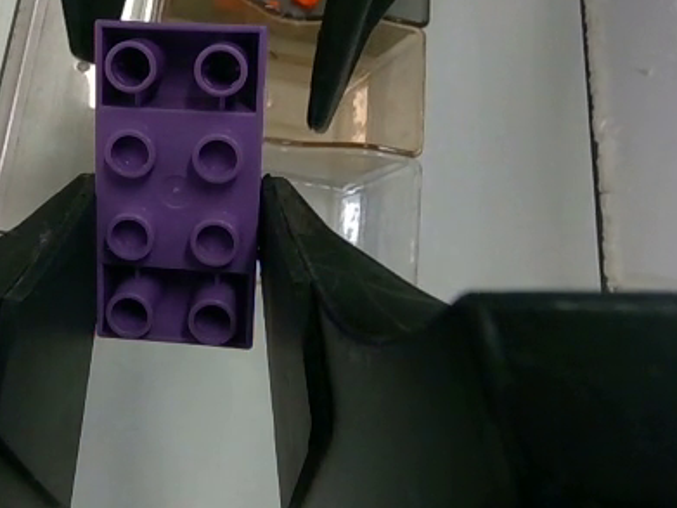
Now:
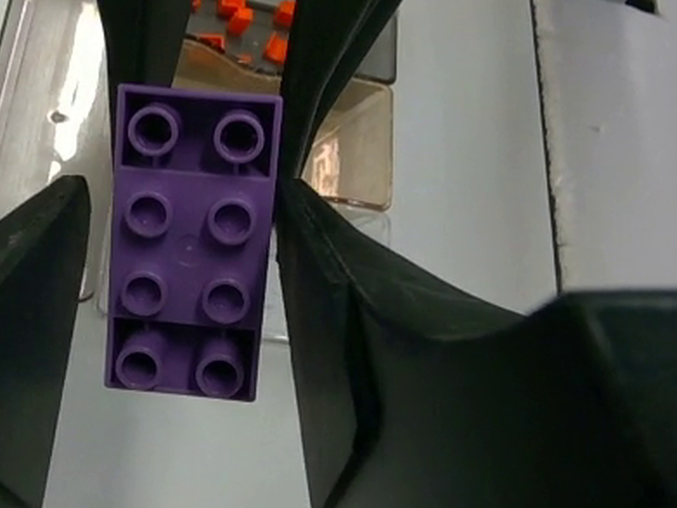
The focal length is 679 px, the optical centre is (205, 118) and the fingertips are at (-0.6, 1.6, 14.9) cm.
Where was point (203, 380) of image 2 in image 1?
[196, 326]
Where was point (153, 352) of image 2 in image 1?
[143, 299]
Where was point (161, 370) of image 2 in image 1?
[153, 317]
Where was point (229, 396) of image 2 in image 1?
[223, 342]
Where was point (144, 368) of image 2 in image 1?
[136, 316]
